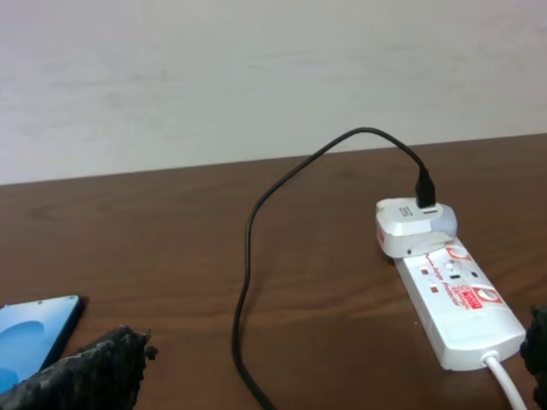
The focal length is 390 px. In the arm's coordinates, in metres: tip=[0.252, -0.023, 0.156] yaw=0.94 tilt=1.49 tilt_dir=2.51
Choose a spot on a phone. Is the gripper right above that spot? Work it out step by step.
Phone: pixel (20, 341)
Spot straight below the gripper: below the picture
Error right in the picture ~ -0.248 m
Error up in the picture ~ 0.152 m
Picture right, in the arm's axes = (cos(yaw), sin(yaw)) = (cos(0.94), sin(0.94)) = (0.590, 0.808)
Picture up, in the arm's axes = (-sin(yaw), cos(yaw)) = (-0.808, 0.590)
Move = error right * picture right + error up * picture up = -0.248 * (0.590, 0.808) + 0.152 * (-0.808, 0.590) = (-0.269, -0.111) m
Target = tip + move = (0.252, -0.023) + (-0.269, -0.111) = (-0.017, -0.134) m
Length of the move = sqrt((-0.269)**2 + (-0.111)**2) = 0.291 m
Lined up (within 0.02 m)? 0.291 >= 0.02, so no
